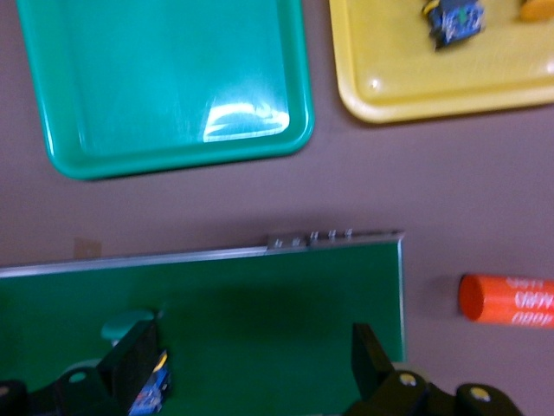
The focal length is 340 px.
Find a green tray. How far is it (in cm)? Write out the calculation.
Position in the image: (149, 86)
Endpoints: (35, 91), (306, 62)
Size in pixels = sqrt((306 - 35)^2 + (91 - 62)^2) = 273 px
Actual size ≈ 25.1 cm
Depth = focal length * actual size / size in pixels = 340 * 25.1 / 273 = 31.3 cm
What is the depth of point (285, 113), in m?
0.33
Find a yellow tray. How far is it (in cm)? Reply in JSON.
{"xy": [393, 77], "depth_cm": 32.3}
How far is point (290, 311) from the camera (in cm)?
27.9
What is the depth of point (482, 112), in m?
0.32
